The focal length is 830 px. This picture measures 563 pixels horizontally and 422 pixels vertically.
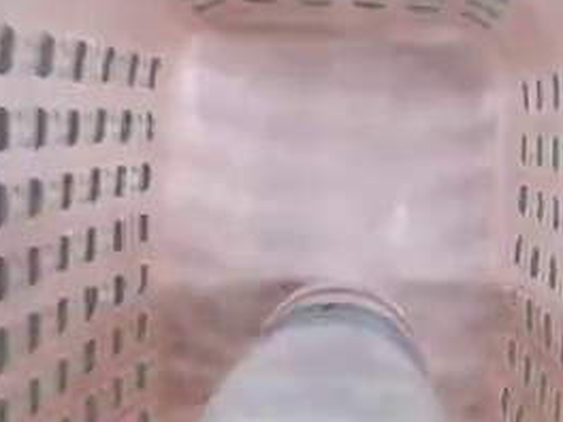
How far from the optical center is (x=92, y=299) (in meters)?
0.287

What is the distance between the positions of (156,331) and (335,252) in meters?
0.078

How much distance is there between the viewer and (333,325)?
22.0 cm

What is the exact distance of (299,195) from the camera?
0.331 meters

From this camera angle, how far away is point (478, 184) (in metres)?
0.320

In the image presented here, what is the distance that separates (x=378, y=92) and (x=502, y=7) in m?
0.070

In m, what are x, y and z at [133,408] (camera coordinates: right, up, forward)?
(-0.056, -0.075, 0.319)

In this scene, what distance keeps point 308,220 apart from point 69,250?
0.331ft

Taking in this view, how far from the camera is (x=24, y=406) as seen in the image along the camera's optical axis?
0.792 feet

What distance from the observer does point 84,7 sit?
0.242 metres

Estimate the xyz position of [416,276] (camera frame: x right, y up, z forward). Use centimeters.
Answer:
(5.4, -2.6, 32.5)

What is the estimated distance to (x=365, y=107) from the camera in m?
0.324

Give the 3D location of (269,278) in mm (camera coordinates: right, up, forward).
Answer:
(-4, -27, 333)

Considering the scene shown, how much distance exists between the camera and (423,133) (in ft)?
1.057

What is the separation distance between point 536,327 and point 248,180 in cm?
12.6

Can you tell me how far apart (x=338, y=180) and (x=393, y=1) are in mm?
75

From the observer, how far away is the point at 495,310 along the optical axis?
32.4 centimetres

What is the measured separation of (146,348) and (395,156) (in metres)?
0.123
